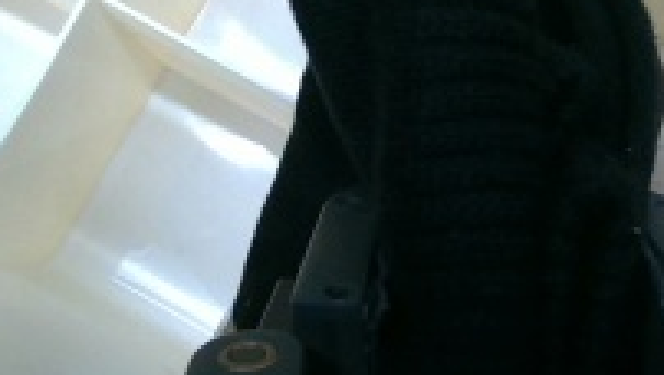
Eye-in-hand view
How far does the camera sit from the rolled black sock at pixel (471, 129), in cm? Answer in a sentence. The rolled black sock at pixel (471, 129) lies at roughly 7.2 centimetres from the camera.
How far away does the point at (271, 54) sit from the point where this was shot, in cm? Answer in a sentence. The point at (271, 54) is at a depth of 19.7 centimetres.
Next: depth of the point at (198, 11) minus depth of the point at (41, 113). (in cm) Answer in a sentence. The extra depth of the point at (198, 11) over the point at (41, 113) is 4.3 centimetres.
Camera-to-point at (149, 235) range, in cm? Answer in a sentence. The point at (149, 235) sits 19.4 centimetres from the camera.
